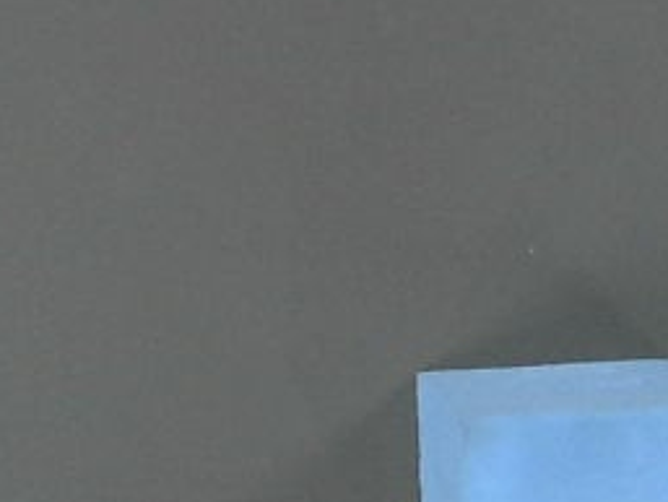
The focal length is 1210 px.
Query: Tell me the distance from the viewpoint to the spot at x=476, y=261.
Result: Approx. 290 millimetres.
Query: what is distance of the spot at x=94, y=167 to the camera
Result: Approx. 283 millimetres.
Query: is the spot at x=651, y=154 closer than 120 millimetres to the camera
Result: No.
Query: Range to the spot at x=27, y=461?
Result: Approx. 286 millimetres.
